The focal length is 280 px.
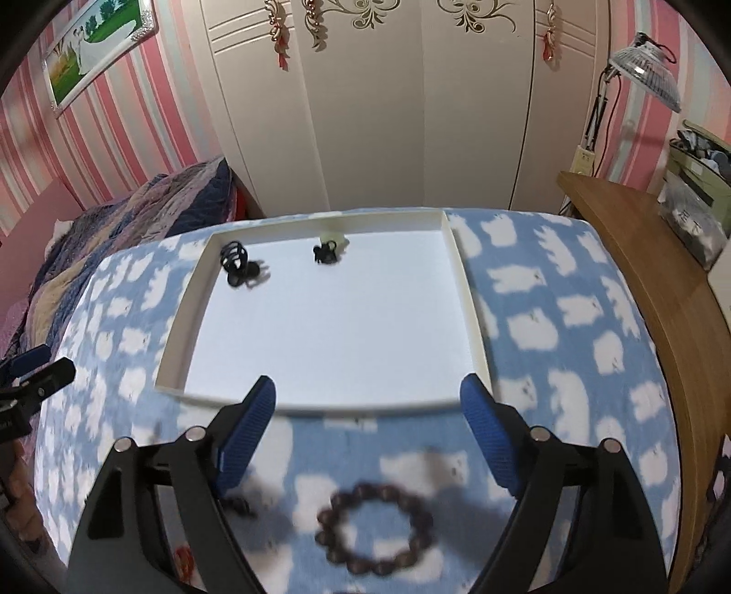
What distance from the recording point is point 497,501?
0.582 ft

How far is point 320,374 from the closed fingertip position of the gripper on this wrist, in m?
0.15

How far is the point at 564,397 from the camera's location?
220 millimetres

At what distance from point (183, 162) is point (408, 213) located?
6.383 feet

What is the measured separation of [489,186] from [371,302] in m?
1.02

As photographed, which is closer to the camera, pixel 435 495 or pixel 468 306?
pixel 435 495

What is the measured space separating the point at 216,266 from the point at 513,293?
395 millimetres

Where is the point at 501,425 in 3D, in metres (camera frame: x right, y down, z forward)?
(0.044, 0.041, 0.077)

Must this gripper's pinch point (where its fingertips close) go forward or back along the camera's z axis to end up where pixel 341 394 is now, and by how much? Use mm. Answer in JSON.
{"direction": "forward", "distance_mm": 124}

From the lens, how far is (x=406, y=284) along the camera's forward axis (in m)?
0.32

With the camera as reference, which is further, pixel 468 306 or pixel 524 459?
pixel 468 306

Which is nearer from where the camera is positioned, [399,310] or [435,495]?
[435,495]

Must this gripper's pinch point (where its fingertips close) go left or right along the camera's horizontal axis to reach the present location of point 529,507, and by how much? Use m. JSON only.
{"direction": "right", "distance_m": 0.038}

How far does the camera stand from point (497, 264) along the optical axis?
0.32 metres

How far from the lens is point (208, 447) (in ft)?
0.22

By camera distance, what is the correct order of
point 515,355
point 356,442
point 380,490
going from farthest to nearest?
1. point 515,355
2. point 356,442
3. point 380,490

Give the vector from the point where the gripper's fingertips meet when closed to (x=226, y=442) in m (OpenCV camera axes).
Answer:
(-0.043, 0.006, -0.061)

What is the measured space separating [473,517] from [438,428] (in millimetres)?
92

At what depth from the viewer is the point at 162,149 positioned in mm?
1366

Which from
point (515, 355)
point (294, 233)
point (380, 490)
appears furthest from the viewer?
point (294, 233)

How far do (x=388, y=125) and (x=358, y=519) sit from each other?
42.63 inches

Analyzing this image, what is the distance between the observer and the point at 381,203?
3.825 feet

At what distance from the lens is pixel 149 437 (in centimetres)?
22.5

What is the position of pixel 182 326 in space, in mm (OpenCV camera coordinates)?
(-224, 32, 288)

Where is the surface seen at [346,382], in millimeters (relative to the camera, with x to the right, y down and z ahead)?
(-19, 78, 260)

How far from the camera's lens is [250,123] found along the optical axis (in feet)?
2.79

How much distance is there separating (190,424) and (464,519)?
28.4 cm
